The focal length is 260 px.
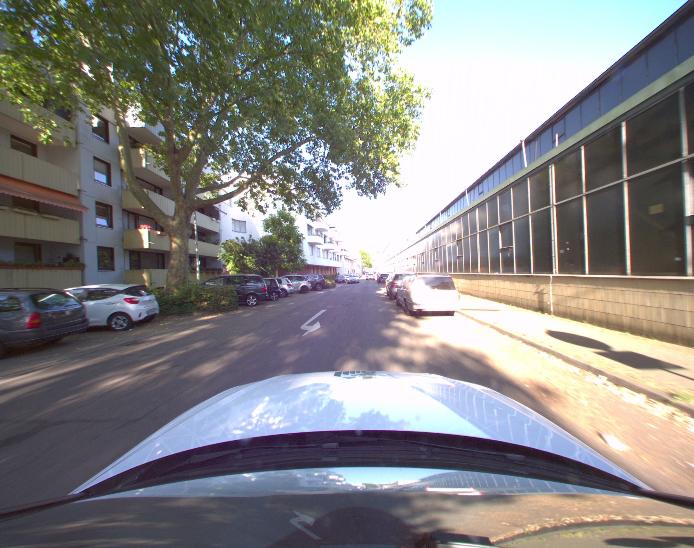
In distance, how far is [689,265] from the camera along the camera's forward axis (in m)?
4.27

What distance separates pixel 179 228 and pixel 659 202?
1505cm

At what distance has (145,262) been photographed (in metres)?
22.1

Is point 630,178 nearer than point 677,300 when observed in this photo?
No

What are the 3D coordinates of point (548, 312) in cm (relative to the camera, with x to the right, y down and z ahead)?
(566, 114, 747)

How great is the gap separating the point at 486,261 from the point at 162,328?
12.7 meters

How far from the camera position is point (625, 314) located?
521 cm

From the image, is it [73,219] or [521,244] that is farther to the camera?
[73,219]

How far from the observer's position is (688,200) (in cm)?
423

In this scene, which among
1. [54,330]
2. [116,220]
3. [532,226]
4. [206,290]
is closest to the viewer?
[54,330]

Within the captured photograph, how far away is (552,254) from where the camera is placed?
24.1 ft

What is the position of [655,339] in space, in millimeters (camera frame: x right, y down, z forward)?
(5396, 1175, 4618)

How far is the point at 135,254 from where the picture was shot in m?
19.1

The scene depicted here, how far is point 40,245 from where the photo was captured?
1459 centimetres

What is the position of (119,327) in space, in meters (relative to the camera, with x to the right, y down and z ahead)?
(-7.45, 1.73, 8.31)

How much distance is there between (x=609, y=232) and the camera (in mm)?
5649

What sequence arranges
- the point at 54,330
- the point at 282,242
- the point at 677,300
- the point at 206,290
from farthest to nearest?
the point at 282,242 → the point at 206,290 → the point at 54,330 → the point at 677,300

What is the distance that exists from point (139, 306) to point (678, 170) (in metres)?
13.5

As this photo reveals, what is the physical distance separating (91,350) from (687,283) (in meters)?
11.8

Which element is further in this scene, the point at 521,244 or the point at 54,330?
the point at 521,244

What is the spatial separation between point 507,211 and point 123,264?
23.1 metres

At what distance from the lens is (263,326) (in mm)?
8021

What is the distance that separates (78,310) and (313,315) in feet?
20.7
